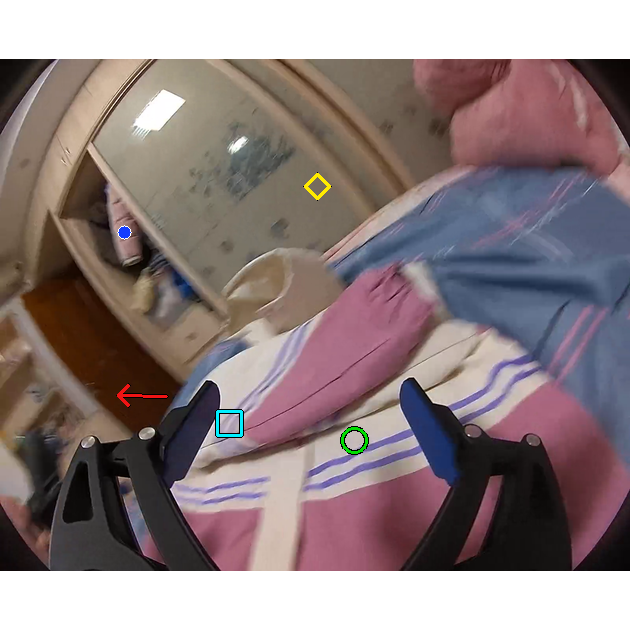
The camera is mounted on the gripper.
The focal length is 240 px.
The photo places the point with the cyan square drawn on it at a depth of 11 inches.
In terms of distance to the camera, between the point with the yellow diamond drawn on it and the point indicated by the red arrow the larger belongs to the point indicated by the red arrow.
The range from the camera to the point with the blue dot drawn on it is 37 inches.
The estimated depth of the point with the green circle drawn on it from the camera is 8 inches.
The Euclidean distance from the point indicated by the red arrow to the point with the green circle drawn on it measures 82 inches.
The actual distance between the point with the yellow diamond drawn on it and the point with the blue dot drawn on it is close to 40 inches.
